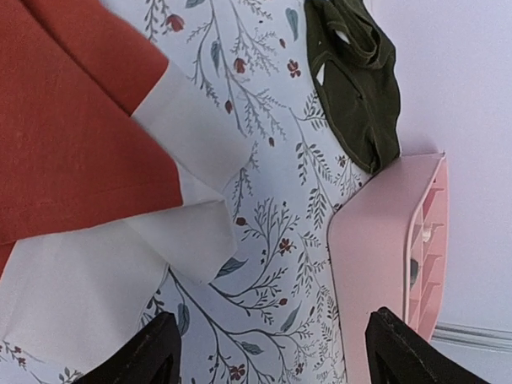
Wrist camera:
> Along the approach axis, how far is the red cloth at (79, 166) ahead of the jaws?
~3.1 centimeters
> The red cloth at (79, 166), left or right of the fingertips, and how much?
Left 7.9 centimeters
